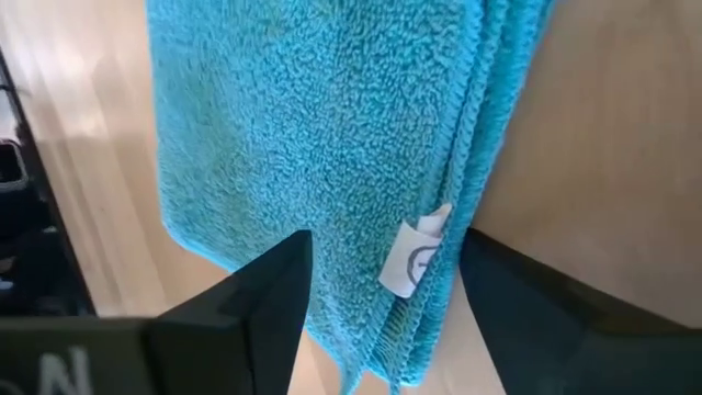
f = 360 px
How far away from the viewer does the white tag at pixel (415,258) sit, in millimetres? approx. 93 mm
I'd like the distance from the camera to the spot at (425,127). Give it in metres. approx. 0.087 m
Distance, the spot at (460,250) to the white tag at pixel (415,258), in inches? approx. 0.5 in
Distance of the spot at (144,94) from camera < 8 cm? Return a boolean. false
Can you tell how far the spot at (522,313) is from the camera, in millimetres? approx. 71 mm
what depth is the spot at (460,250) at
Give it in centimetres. approx. 9.0 cm
